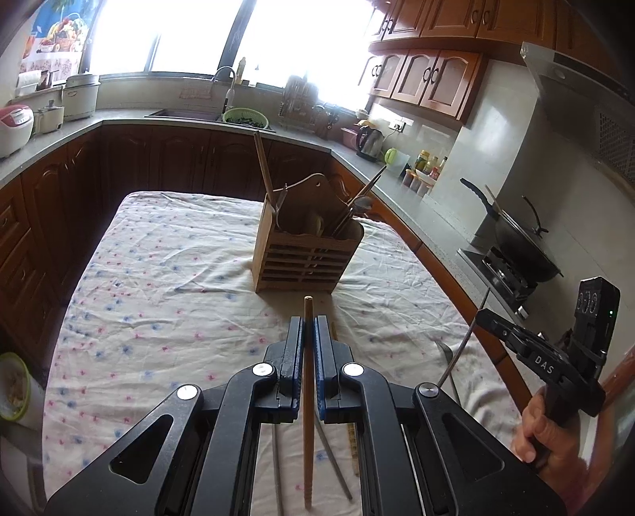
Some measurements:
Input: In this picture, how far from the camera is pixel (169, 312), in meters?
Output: That's 0.298 meters.
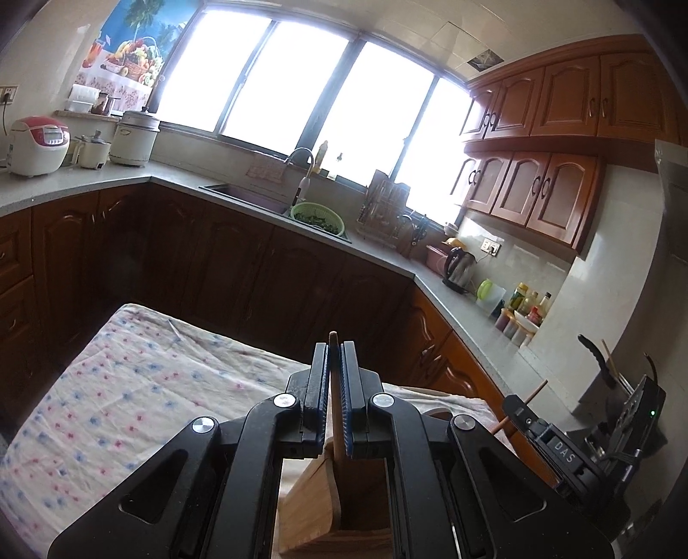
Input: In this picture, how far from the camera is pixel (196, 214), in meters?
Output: That's 1.117 meters.
